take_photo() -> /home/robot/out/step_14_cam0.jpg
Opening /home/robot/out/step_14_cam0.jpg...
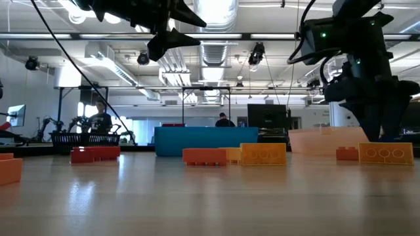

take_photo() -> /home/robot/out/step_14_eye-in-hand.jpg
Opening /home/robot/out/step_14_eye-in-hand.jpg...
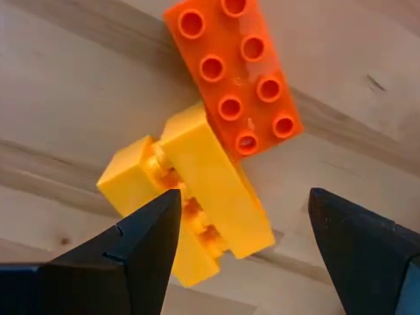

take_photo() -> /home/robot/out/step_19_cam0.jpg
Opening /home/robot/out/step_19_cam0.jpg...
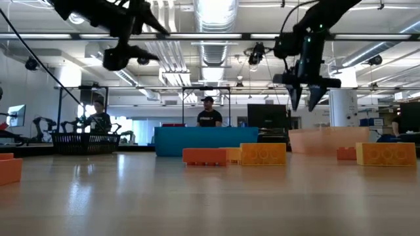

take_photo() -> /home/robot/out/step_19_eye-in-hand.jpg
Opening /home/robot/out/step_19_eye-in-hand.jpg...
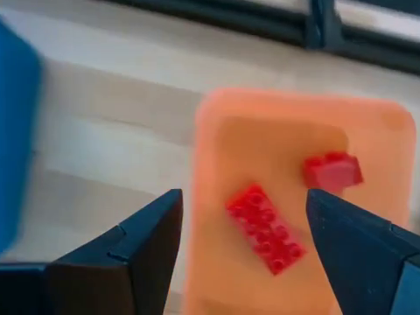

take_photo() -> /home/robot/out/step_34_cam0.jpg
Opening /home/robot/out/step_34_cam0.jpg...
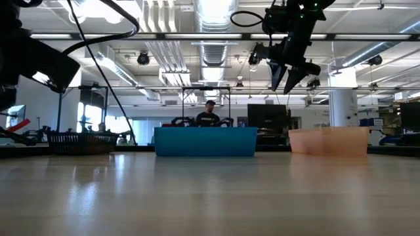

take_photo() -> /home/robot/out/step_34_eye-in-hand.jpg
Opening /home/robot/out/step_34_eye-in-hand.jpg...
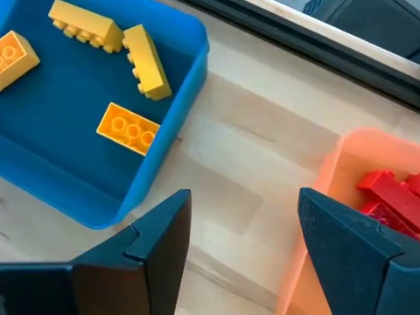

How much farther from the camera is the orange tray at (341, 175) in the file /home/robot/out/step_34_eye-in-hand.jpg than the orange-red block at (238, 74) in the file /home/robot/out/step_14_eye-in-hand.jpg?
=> 0.169 meters
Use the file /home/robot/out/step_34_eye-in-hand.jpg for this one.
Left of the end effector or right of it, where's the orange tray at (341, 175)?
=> Right
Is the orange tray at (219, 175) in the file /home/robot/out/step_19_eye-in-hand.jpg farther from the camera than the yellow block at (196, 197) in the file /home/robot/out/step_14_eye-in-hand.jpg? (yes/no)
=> Yes
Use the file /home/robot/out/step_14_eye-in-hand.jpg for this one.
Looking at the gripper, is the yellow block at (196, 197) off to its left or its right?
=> Left
